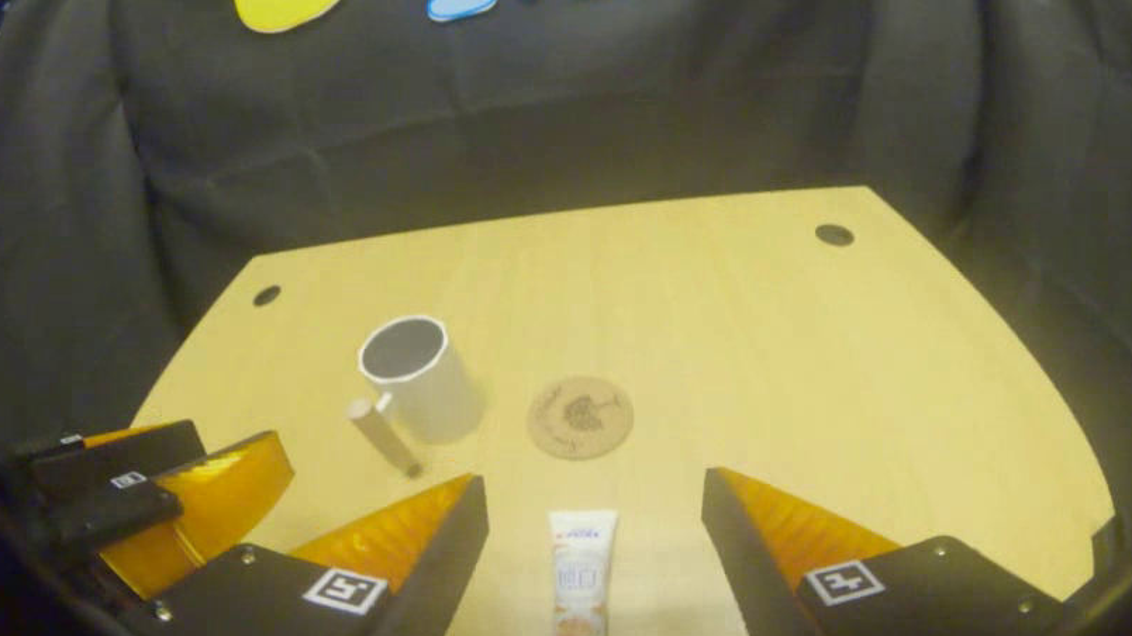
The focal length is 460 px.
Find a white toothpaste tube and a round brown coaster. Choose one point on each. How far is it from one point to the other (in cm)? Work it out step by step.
White toothpaste tube: at (580, 528), depth: about 27.7 cm
Round brown coaster: at (580, 415), depth: about 35.8 cm
Difference in the image plane: about 7.0 cm
Depth difference = 35.8 - 27.7 = 8.1 cm
Total distance = sqrt(difference in the image plane^2 + depth difference^2) = sqrt(7.0^2 + 8.1^2) = 10.7 cm
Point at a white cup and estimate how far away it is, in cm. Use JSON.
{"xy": [442, 394], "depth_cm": 32.1}
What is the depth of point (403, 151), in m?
0.660
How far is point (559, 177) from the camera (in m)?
0.670
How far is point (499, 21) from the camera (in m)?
0.509
